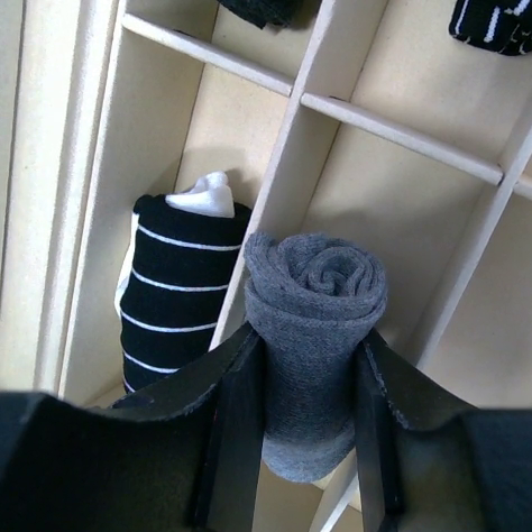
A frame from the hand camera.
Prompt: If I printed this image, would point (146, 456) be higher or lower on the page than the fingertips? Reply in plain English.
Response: Point (146, 456) is lower in the image.

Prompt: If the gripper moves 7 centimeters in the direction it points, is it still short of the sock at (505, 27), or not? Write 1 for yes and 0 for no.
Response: 0

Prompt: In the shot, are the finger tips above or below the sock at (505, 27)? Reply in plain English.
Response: The finger tips appear below the sock at (505, 27) in the shot.

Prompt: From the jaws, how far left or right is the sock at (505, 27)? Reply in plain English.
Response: Something like 5.0 centimeters to the right.

